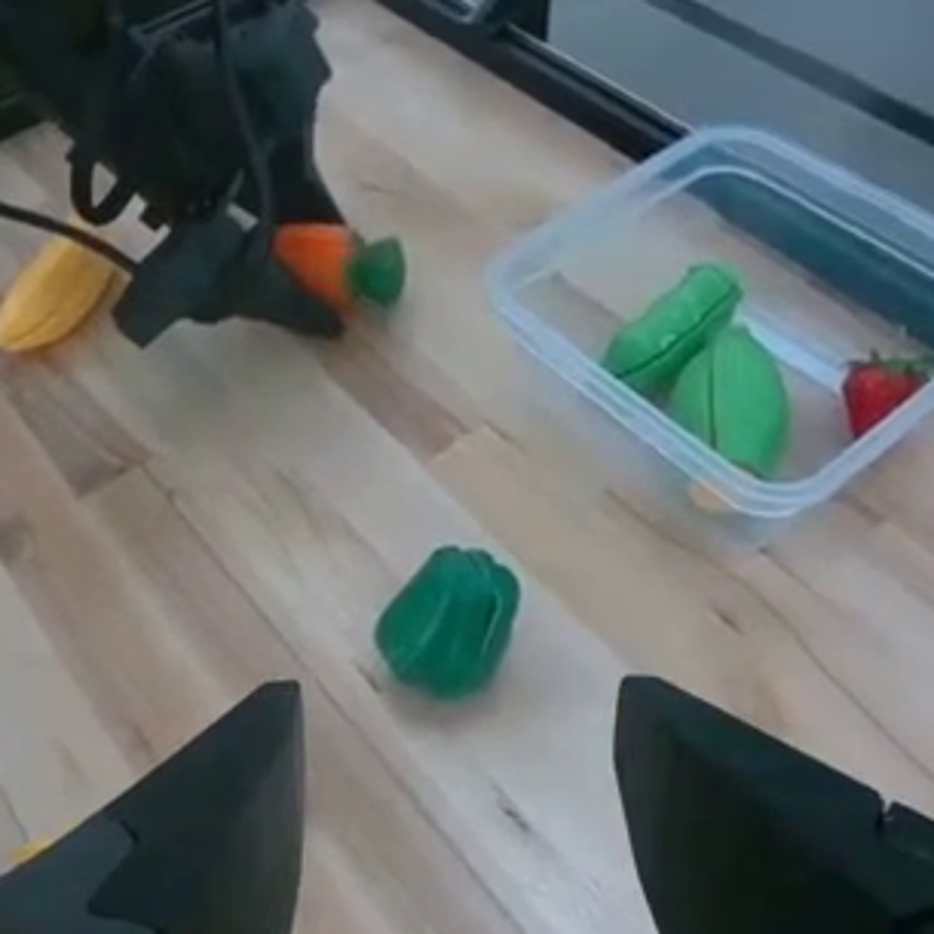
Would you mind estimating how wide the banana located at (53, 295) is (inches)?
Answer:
1.4 in
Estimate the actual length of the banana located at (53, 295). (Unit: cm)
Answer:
6.8 cm
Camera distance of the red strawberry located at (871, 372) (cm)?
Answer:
41.9 cm
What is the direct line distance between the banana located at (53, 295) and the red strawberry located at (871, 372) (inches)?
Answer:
15.1 in
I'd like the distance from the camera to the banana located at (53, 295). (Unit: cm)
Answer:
50.2 cm
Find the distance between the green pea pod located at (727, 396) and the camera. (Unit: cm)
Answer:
39.5 cm
